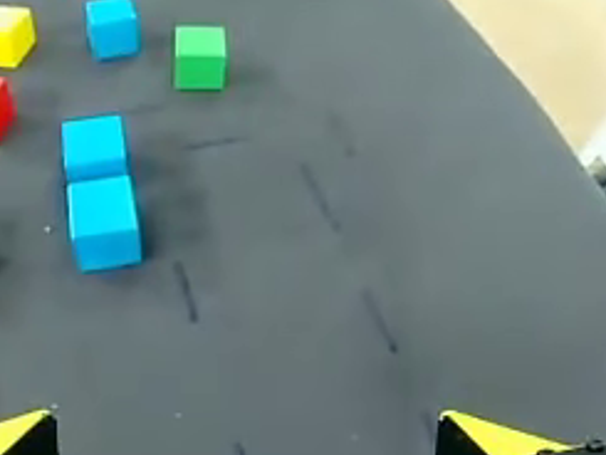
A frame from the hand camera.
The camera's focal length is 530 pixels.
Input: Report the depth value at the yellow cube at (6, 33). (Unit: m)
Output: The camera is 0.286 meters from the yellow cube at (6, 33).
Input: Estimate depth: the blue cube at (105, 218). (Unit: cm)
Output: Close to 21.9 centimeters.
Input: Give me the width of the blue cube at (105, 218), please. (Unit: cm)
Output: 3.0 centimeters, roughly.
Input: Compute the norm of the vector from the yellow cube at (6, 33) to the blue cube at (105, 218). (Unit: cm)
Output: About 16.9 centimeters, straight-line.
